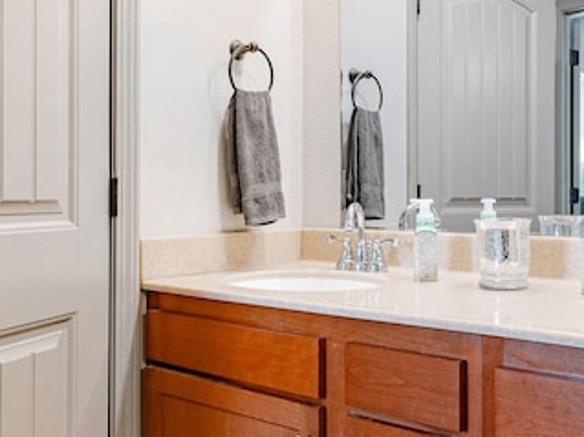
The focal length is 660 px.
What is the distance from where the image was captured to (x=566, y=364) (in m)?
0.90

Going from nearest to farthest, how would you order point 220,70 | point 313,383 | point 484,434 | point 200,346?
point 484,434 < point 313,383 < point 200,346 < point 220,70

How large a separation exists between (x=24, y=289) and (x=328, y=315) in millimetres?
593

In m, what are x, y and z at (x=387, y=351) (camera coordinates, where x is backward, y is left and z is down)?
(-1.14, -0.17, 0.23)

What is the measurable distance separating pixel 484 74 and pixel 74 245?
1.08m

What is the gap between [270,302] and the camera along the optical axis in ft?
4.40

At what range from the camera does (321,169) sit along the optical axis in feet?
6.74

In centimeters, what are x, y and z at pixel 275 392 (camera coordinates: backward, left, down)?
(-134, 3, 35)

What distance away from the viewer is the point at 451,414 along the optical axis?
3.42ft

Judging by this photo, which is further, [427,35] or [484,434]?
[427,35]

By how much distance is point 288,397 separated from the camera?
1313 mm

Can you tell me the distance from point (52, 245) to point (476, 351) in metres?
0.89

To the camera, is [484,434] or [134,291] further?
[134,291]

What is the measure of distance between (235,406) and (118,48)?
84cm

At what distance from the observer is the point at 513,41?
64.8 inches

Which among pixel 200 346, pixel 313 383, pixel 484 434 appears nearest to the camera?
pixel 484 434

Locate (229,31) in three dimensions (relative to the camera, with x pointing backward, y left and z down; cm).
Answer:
(-187, 16, -51)

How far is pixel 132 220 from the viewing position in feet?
5.31

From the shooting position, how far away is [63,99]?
1.47 m

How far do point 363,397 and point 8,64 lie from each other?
90 centimetres

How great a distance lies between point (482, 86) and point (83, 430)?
126 centimetres

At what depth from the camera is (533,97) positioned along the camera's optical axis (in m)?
1.59
